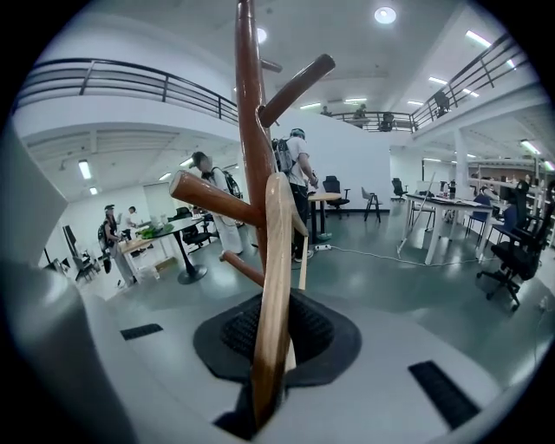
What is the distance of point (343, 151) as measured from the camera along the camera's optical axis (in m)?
3.530

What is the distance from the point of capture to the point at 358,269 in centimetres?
145.1

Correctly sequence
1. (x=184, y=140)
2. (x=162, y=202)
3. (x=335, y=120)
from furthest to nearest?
1. (x=162, y=202)
2. (x=335, y=120)
3. (x=184, y=140)

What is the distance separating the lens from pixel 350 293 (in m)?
1.135

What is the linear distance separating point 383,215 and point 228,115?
5.605 metres

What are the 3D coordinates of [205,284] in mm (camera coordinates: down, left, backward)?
(782, 958, -1481)

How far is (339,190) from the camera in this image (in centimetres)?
379.7

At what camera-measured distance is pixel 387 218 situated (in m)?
2.970

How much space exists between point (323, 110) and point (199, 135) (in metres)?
5.232

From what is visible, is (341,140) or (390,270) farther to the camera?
(341,140)

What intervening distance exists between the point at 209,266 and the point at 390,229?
356.2 centimetres

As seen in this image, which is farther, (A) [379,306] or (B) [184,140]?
(B) [184,140]

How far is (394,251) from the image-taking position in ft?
5.214

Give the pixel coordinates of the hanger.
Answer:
(276,286)

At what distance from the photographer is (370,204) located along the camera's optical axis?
296.2 cm

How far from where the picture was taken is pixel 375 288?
1104mm

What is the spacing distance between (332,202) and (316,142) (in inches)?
79.63

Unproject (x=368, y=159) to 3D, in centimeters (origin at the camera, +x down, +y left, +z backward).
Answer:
(-195.6, -270.4, -335.0)
